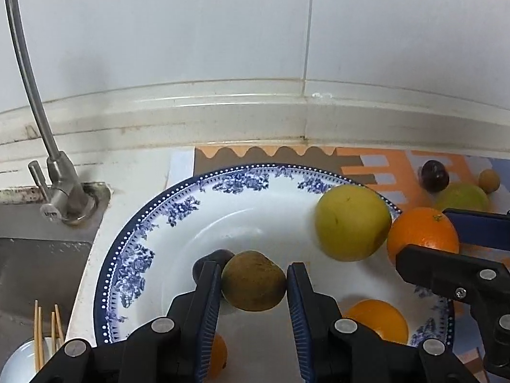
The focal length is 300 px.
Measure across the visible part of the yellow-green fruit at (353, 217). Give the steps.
Physical span ≈ 4.5 cm
Opposite edges: (353, 185), (353, 261)
Apparent span = 261 - 185 = 76 px
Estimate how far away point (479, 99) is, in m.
0.281
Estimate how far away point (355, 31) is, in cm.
23.5
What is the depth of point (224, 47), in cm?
24.3
